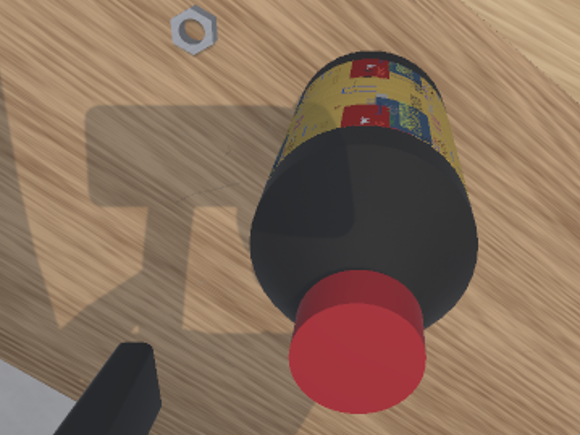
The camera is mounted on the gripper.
Measured from the camera, point x=422, y=181 is 0.169 m away.
Measured from the camera, the bottle seen at x=364, y=230 is 0.159 m away.
Measured from the camera, the nut seen at x=183, y=36 is 0.269 m away.
